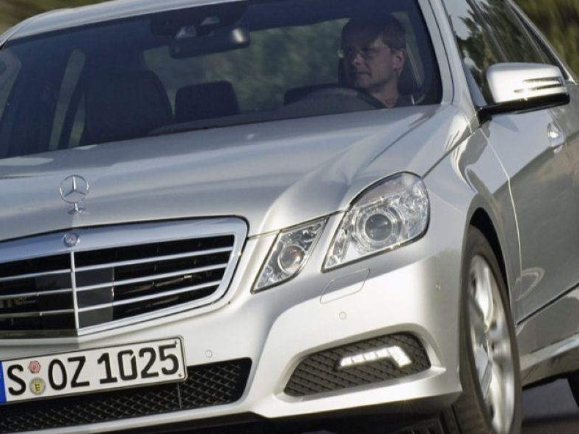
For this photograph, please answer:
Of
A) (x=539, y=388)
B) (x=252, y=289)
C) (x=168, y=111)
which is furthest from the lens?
(x=539, y=388)

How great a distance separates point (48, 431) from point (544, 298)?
3.08m

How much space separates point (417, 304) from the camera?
13.9m

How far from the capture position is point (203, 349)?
13591 mm

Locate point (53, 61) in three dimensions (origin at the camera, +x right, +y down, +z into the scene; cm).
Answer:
(-81, -53, 1715)

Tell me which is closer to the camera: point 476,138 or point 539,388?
point 476,138

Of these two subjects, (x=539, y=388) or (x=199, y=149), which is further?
(x=539, y=388)

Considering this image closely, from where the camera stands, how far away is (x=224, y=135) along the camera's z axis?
50.6 feet

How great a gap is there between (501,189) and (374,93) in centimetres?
75

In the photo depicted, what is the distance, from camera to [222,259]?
13.7 metres

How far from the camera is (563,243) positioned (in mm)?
17108

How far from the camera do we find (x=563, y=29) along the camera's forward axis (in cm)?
7952

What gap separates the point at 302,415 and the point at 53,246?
853mm

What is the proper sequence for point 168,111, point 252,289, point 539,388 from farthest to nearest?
point 539,388 > point 168,111 > point 252,289

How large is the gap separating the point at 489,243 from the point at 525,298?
0.74 meters

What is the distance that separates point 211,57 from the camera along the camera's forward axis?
1690 cm

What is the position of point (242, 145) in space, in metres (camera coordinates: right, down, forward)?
(-0.14, -0.21, 14.92)

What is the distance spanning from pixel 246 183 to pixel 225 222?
0.28m

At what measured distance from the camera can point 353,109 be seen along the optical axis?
1587 cm

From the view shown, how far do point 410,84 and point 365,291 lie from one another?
261 centimetres

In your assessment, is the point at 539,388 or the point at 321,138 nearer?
the point at 321,138

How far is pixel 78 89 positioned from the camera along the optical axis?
661 inches

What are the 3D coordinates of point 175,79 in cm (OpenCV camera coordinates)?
(-38, -46, 1648)
